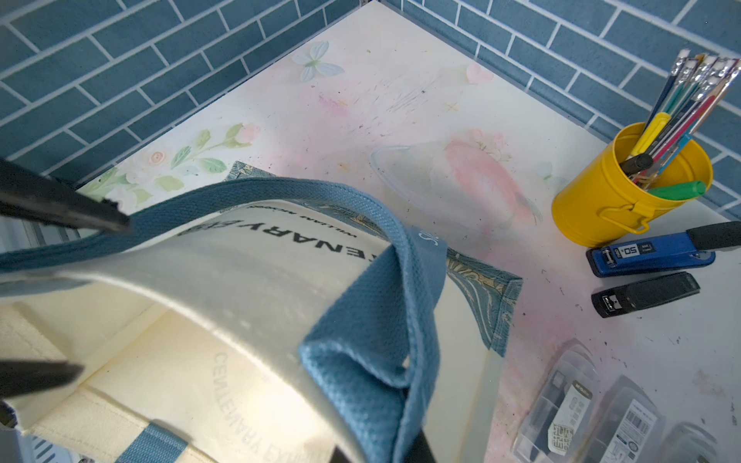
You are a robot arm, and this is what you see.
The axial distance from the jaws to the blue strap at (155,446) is six centimetres.
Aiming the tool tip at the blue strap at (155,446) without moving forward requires eighteen centimetres left and fifteen centimetres down.
